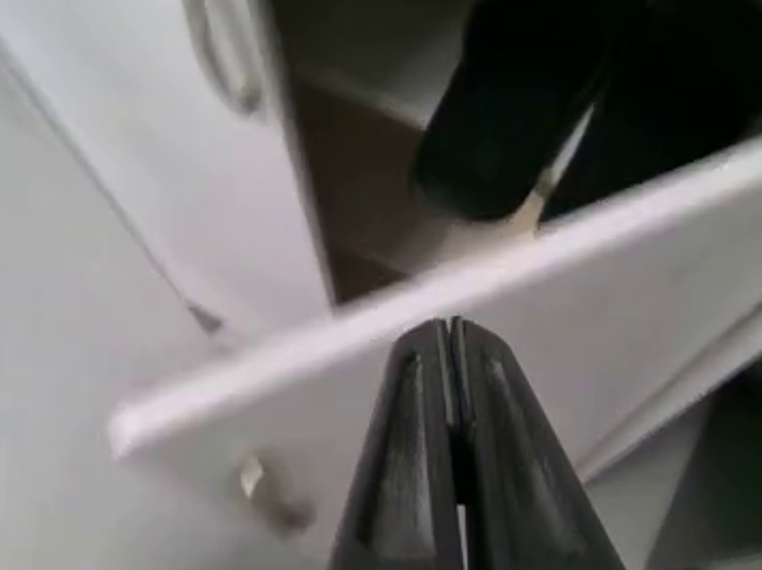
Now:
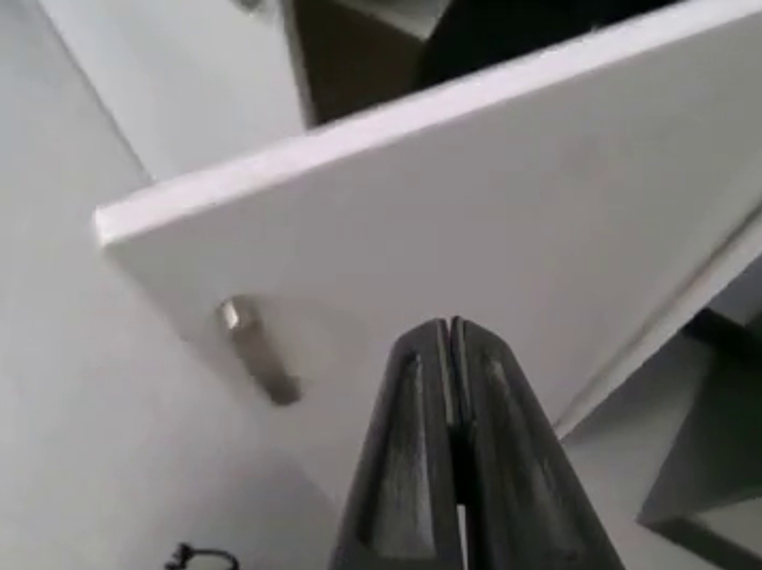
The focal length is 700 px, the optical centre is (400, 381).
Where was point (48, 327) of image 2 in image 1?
[44, 388]
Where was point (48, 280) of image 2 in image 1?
[43, 340]
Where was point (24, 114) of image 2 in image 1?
[17, 173]
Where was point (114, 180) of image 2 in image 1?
[107, 237]
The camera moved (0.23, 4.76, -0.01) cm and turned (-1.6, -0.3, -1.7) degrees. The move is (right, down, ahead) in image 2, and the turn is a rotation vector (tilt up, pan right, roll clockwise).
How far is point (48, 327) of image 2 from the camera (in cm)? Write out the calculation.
Same point in image 1: (44, 388)
Lens distortion: small
Without the rotation = (44, 388) rotated by (1.6, 0.3, 1.7) degrees = (49, 358)
Parallax in y = 358 - 327 = 31 px
Pixels from centre = 358 - 381 = -23 px
Depth = (focal length × move down - pixels from centre × move ahead) / parallax = (700 × 4.76 - (-23) × (-0.01)) / 31 = (3332 - 0.23) / 31 = 3331.77 / 31 = 107.5 cm
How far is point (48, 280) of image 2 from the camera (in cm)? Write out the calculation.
Same point in image 1: (43, 340)
Lens distortion: small
Without the rotation = (43, 340) rotated by (1.6, 0.3, 1.7) degrees = (48, 310)
Parallax in y = 310 - 280 = 30 px
Pixels from centre = 310 - 381 = -71 px
Depth = (focal length × move down - pixels from centre × move ahead) / parallax = (700 × 4.76 - (-71) × (-0.01)) / 30 = (3332 - 0.71) / 30 = 3331.29 / 30 = 111.0 cm
